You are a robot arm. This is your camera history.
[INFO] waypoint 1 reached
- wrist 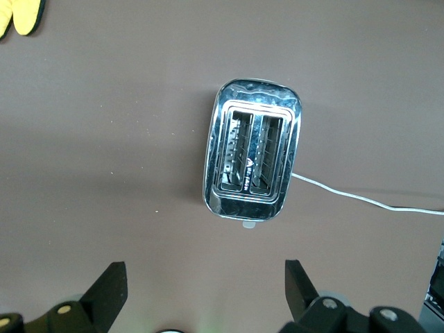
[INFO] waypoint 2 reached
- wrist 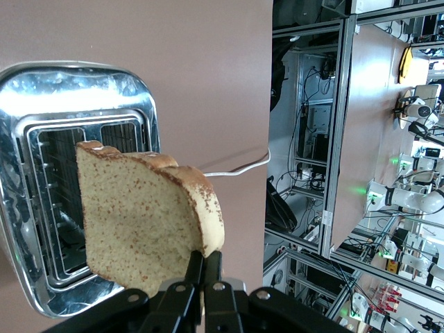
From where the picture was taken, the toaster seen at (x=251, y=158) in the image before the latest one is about 474 millimeters away.
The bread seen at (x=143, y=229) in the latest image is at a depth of 178 millimeters.
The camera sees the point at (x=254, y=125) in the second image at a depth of 728 millimeters.
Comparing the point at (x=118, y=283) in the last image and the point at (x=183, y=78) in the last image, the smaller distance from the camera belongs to the point at (x=118, y=283) in the last image.
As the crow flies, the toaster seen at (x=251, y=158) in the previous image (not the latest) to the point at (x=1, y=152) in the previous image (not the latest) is 587 millimeters.
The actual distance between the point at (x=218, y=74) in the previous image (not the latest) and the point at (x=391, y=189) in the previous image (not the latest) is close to 518 millimeters.
